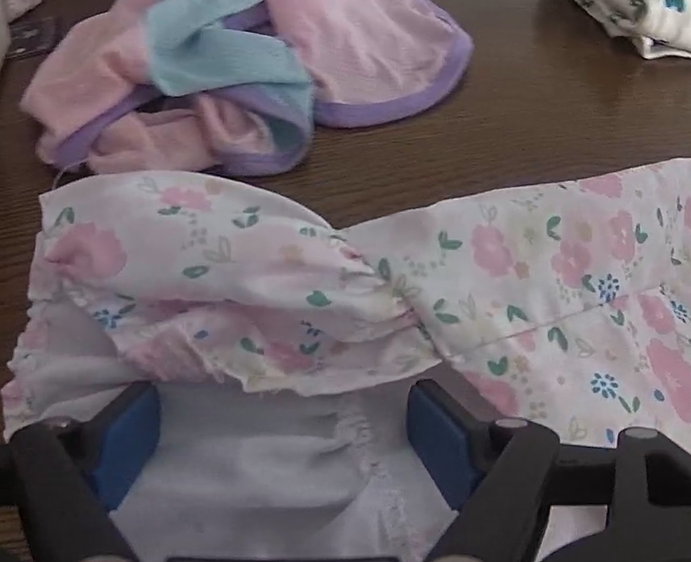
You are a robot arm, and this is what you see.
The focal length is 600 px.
How far does the camera sit from the spot at <508, 433> (m)? Tell me briefly.
Somewhere near 0.109m.
farther from camera: the floral dress at <647, 285> than the spot at <203, 383>?
Yes.
Depth estimate for the spot at <533, 493>, please. Give it in m. Tell me briefly.
0.082m, roughly.
Camera-wise, the spot at <205, 77> or the spot at <48, 536>, which is closer? Answer in a sentence.
The spot at <48, 536> is nearer the lens.
What's the range from the camera to the spot at <621, 82> (m)? Tell me briefly.
0.327m, roughly.
What's the distance between the spot at <48, 536> and the spot at <205, 77> (m)? Tell me briefly.
Roughly 0.214m in a straight line.
Range to the spot at <524, 472> (m)? Answer in a sentence.
It's about 0.089m away.
